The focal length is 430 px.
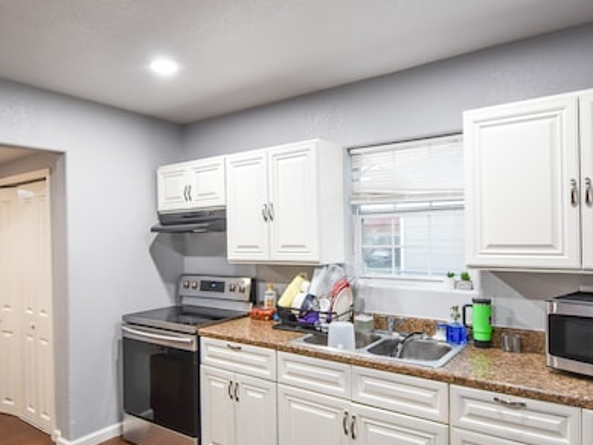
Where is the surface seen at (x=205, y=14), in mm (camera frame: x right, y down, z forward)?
(-426, -957, 2005)

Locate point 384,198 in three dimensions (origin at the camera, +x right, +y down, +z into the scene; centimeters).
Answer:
(58, -15, 288)

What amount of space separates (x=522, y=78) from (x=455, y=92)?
13.4 inches

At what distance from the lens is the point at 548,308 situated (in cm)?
192

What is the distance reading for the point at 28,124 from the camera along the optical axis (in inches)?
110

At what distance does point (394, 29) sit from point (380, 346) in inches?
68.1

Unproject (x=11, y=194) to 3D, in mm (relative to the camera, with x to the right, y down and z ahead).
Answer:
(-2530, -245, 3709)

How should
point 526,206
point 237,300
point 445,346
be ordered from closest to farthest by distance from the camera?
1. point 526,206
2. point 445,346
3. point 237,300

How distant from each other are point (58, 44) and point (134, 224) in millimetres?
1545

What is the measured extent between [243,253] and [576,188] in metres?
2.00

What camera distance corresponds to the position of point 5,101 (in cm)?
266

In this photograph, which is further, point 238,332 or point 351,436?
point 238,332

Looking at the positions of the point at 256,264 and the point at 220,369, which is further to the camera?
the point at 256,264

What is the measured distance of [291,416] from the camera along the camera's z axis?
7.81 feet

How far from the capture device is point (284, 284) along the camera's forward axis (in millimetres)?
3260

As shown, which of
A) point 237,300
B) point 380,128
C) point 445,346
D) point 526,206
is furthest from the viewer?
point 237,300

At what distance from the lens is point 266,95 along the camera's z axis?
316 cm

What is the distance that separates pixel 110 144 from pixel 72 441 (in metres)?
2.22

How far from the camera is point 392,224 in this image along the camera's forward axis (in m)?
2.90

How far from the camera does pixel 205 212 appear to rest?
3304 mm

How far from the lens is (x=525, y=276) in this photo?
2.34 metres

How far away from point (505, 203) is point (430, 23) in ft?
3.11

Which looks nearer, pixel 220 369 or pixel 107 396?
pixel 220 369
